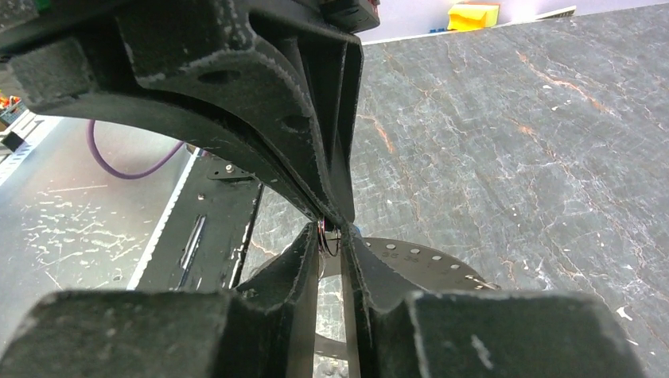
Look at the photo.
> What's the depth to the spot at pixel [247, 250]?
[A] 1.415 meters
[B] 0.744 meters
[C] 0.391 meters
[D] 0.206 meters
[C] 0.391 meters
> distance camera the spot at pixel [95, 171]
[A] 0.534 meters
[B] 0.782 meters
[A] 0.534 meters
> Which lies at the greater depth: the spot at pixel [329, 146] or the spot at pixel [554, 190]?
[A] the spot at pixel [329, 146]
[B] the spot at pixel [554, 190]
[B] the spot at pixel [554, 190]
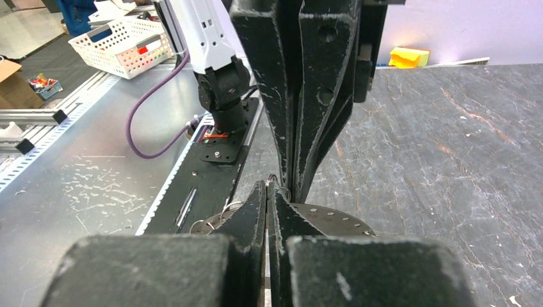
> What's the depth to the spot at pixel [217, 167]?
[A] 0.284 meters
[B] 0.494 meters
[B] 0.494 meters
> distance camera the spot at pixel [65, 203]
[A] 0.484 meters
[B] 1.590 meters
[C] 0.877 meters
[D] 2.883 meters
[A] 0.484 meters
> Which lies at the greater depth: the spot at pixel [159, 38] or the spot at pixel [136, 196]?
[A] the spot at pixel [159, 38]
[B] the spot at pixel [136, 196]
[A] the spot at pixel [159, 38]
